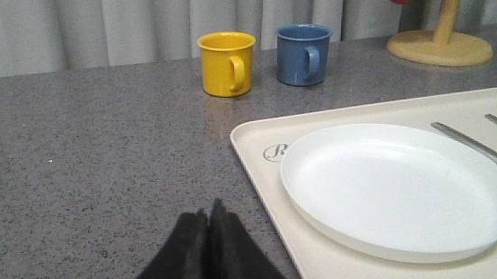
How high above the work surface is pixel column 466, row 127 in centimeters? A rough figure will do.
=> 0 centimeters
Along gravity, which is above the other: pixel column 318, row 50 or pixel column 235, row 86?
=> Pixel column 318, row 50
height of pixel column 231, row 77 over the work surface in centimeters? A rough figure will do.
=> 3 centimeters
